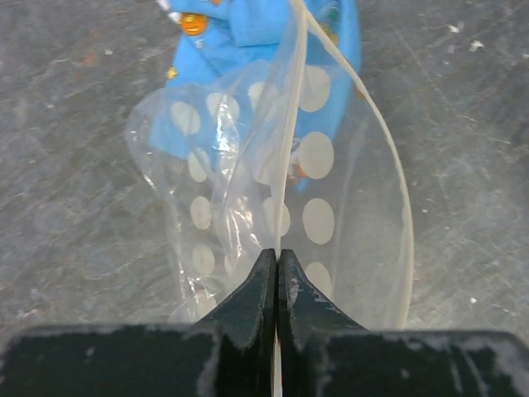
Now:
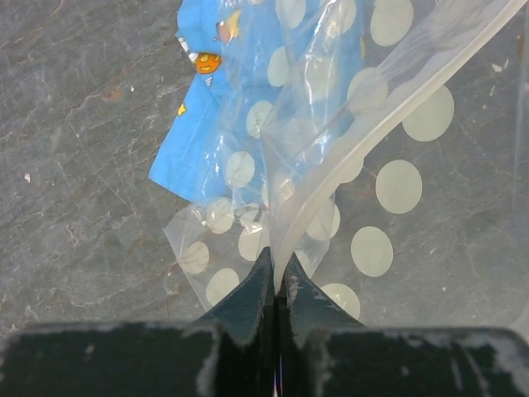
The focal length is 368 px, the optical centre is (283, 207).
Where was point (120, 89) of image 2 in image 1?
[94, 52]
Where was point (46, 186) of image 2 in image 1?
[22, 164]
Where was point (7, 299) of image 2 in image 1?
[4, 287]
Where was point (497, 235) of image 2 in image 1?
[459, 165]
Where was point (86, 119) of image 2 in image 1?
[58, 87]
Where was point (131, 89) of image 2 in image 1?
[108, 52]
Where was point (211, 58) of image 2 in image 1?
[197, 19]
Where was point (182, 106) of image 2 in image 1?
[172, 69]
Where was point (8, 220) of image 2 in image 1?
out of view
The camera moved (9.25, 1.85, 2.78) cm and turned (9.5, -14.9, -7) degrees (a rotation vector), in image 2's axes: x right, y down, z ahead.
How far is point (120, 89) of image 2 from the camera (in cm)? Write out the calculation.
Match in image 1: (94, 52)
Lens distortion: small
Corrected for the turn = (94, 52) rotated by (-9.5, 14.9, 7) degrees = (223, 116)
Disparity in x = 223 - 120 = 103 px
Pixels from centre = 223 - 283 = -60 px
Depth = (focal length · move right - pixels from centre · move ahead) / disparity = (368 · 9.25 - (-60) · 2.78) / 103 = (3404 - (-166.8)) / 103 = 3570.8 / 103 = 34.7 cm
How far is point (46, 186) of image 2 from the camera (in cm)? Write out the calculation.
Match in image 1: (22, 164)
Lens distortion: small
Corrected for the turn = (22, 164) rotated by (-9.5, 14.9, 7) degrees = (150, 205)
Disparity in x = 150 - 46 = 104 px
Pixels from centre = 150 - 283 = -133 px
Depth = (focal length · move right - pixels from centre · move ahead) / disparity = (368 · 9.25 - (-133) · 2.78) / 104 = (3404 - (-369.74)) / 104 = 3773.74 / 104 = 36.3 cm
